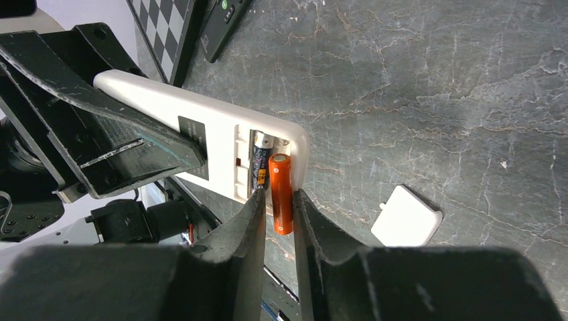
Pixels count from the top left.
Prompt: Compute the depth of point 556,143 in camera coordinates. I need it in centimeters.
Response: 13.9 cm

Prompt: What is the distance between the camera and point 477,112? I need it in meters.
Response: 0.160 m

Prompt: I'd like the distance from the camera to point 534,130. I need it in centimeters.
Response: 14.4 cm

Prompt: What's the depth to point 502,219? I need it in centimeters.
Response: 16.2 cm

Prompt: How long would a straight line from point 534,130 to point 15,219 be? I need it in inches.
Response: 14.9 in

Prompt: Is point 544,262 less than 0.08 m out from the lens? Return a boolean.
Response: False

